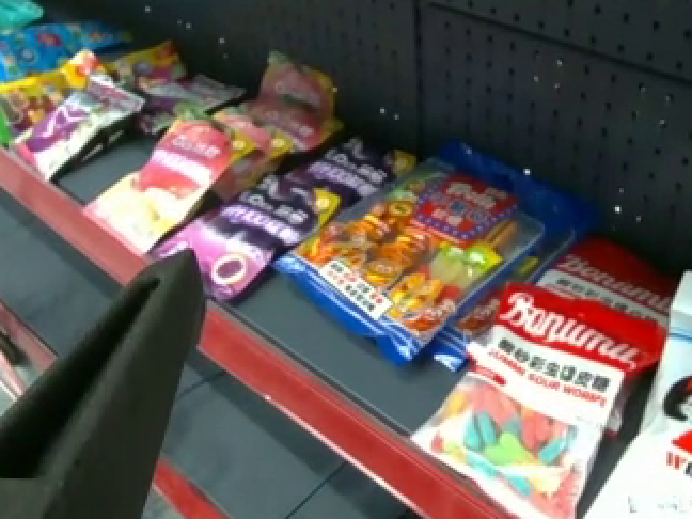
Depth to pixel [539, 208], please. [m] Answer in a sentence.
Looking through the camera, pixel [539, 208] is about 0.635 m away.
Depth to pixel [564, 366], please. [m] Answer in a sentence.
Looking through the camera, pixel [564, 366] is about 0.486 m away.
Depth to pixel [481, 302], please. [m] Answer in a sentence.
Looking through the camera, pixel [481, 302] is about 0.571 m away.
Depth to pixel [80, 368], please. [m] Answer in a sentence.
Looking through the camera, pixel [80, 368] is about 0.097 m away.
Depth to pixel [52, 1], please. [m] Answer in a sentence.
Looking through the camera, pixel [52, 1] is about 1.214 m away.
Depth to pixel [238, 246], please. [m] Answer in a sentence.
Looking through the camera, pixel [238, 246] is about 0.655 m away.
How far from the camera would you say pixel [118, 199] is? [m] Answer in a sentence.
Pixel [118, 199] has a depth from the camera of 0.747 m.
